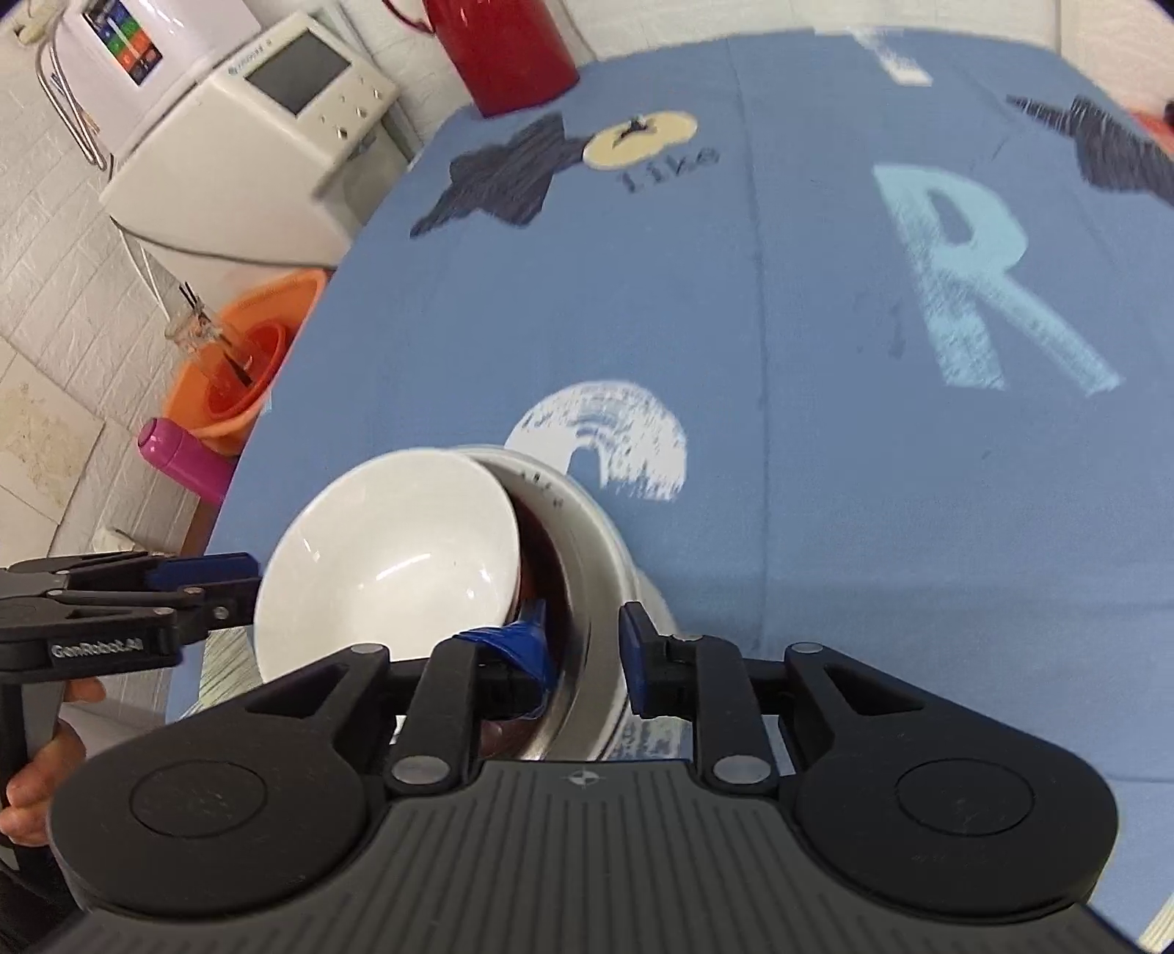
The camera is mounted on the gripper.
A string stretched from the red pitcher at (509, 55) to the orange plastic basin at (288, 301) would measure 49.3 centimetres.
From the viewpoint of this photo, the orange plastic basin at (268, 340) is 75.1 centimetres away.
